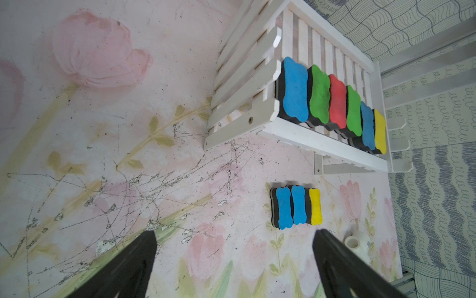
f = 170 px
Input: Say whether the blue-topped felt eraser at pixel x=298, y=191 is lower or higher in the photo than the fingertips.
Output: The blue-topped felt eraser at pixel x=298, y=191 is higher in the photo.
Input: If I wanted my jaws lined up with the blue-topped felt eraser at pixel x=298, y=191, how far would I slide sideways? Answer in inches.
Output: 5.2 in right, roughly.
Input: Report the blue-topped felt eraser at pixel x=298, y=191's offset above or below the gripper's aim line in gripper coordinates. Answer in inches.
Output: It's 5.9 in down in the gripper's frame.
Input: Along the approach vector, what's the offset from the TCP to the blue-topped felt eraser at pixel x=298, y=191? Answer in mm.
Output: 207 mm or so.
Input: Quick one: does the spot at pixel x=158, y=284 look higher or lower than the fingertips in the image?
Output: In the image, the spot at pixel x=158, y=284 appears lower than the fingertips.
